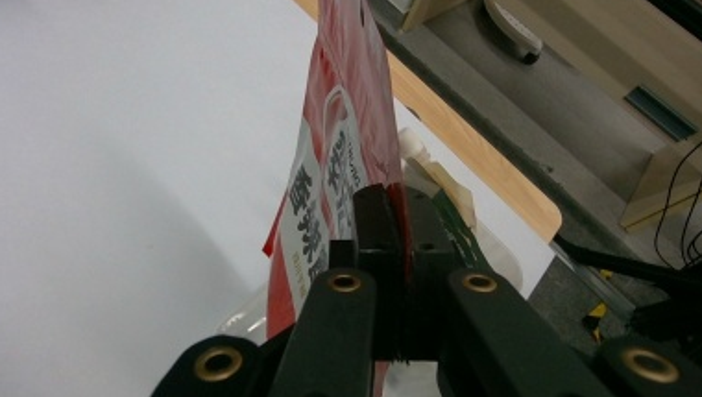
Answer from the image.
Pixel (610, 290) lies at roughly 1.282 m from the camera.
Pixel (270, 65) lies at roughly 0.491 m from the camera.
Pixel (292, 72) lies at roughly 0.496 m from the camera.
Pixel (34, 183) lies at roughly 0.339 m from the camera.
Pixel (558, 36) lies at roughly 1.301 m from the camera.
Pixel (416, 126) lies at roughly 0.517 m from the camera.
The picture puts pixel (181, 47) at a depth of 0.463 m.
